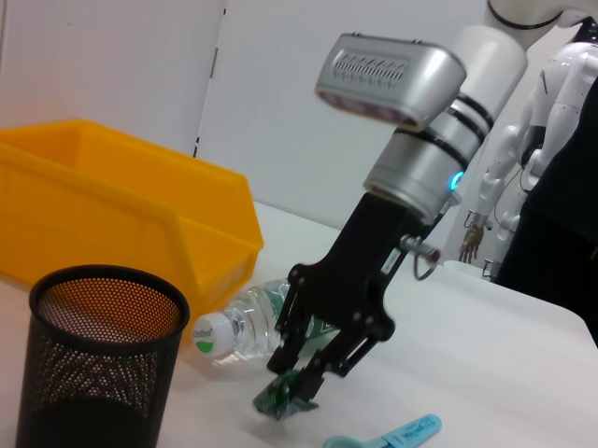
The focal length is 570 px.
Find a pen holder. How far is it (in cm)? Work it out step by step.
Position in the image: (103, 359)
Endpoints: (26, 353), (173, 366)
Size in pixels = √((173 - 26)² + (366 - 353)²) = 148 px
Physical size ≈ 7.4 cm
Depth = focal length · physical size / size in pixels = 570 · 7.4 / 148 = 28.5 cm
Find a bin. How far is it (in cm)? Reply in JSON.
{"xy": [112, 218], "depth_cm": 43.7}
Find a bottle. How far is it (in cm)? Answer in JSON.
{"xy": [246, 325], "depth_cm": 44.5}
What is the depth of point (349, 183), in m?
0.837
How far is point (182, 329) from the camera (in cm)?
30.3
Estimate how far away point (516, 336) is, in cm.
66.0
